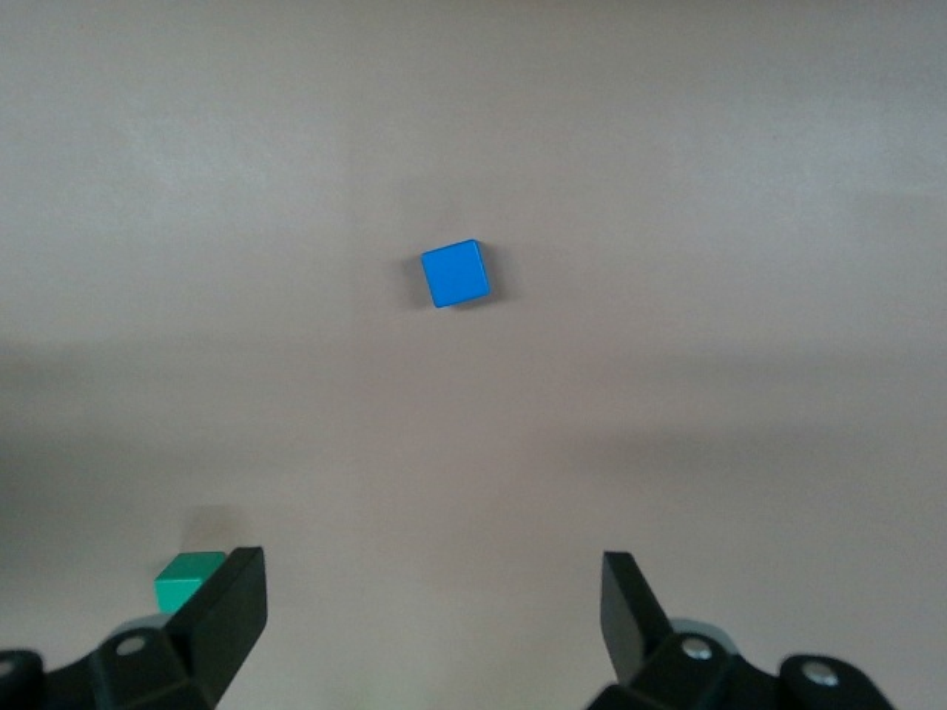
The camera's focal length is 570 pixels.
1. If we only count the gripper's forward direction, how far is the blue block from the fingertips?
Along the tool axis, the blue block sits beyond the tool tip by 34.4 cm.
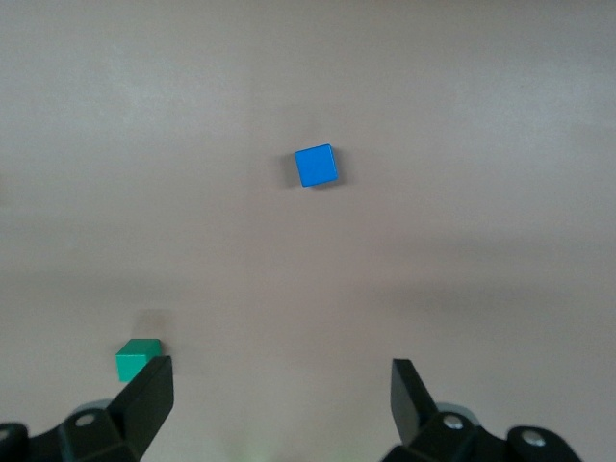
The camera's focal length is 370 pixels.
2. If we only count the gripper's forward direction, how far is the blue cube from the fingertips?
Along the tool axis, the blue cube sits beyond the tool tip by 35.7 cm.
